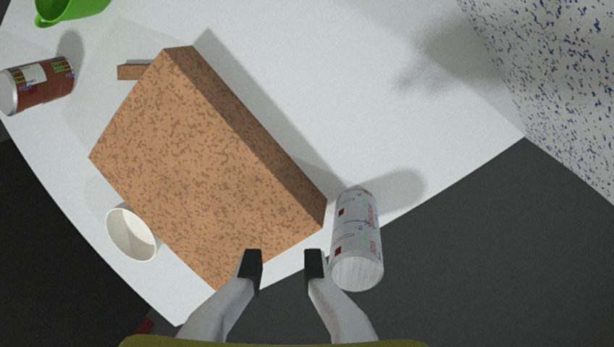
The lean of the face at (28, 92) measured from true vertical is 0 deg.
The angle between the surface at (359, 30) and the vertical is 90 deg.
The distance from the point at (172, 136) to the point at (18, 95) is 9.3in.
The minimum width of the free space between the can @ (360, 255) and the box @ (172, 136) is 0.4in.
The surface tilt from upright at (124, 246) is 4 deg.
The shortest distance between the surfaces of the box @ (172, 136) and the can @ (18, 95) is 4.6in.
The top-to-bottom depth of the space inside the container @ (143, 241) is 1.6in.
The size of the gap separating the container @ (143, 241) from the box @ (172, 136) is 1.0in.
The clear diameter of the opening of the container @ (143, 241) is 3.8in.
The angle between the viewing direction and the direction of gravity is 25 deg.
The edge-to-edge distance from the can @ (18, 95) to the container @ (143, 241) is 7.6in.
